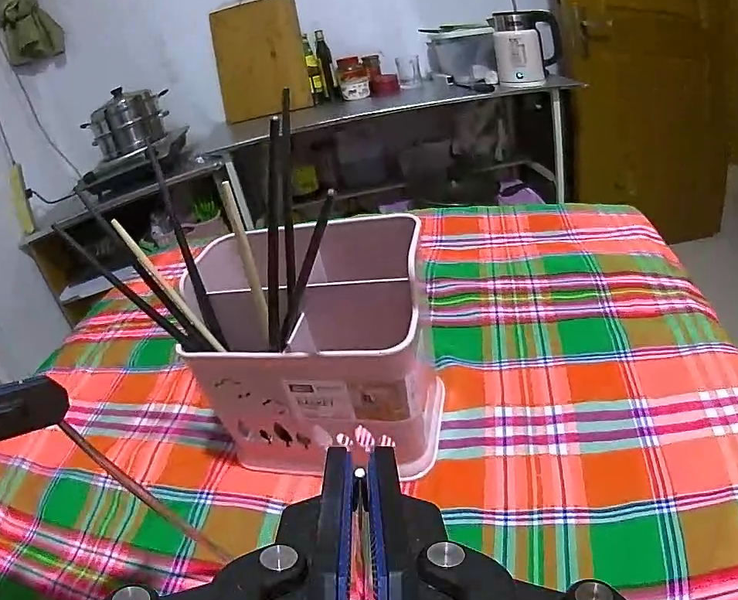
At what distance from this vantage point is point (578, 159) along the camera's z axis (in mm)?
1502

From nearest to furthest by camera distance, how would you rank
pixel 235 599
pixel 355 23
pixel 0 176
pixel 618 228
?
pixel 235 599 < pixel 618 228 < pixel 0 176 < pixel 355 23

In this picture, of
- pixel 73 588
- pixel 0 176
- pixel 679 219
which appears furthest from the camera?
pixel 679 219

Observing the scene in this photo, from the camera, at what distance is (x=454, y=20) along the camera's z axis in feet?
5.053

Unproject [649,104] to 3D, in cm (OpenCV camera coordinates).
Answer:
(102.2, -73.5, 141.7)

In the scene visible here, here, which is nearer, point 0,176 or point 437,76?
point 0,176

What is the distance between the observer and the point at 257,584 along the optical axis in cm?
6.6

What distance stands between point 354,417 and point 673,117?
1.837 m

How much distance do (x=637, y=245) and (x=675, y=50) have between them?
4.840 ft

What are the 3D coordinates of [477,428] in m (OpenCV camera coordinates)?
(0.076, 0.088, 0.315)

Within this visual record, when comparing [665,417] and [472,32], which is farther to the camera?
[472,32]

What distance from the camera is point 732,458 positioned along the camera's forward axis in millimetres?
231

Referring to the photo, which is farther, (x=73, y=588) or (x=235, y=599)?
(x=73, y=588)

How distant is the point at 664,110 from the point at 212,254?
178.8 centimetres

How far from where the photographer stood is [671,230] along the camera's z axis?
1721 millimetres

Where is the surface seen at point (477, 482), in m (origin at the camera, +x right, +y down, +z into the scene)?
(0.069, 0.113, 0.279)

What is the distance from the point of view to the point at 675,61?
1334 millimetres

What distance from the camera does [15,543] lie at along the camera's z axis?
0.916ft

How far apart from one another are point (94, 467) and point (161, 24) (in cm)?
166.7

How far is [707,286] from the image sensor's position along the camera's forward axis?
148.5cm

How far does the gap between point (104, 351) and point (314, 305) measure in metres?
0.342

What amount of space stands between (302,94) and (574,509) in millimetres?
1606

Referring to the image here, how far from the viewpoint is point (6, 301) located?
1167mm
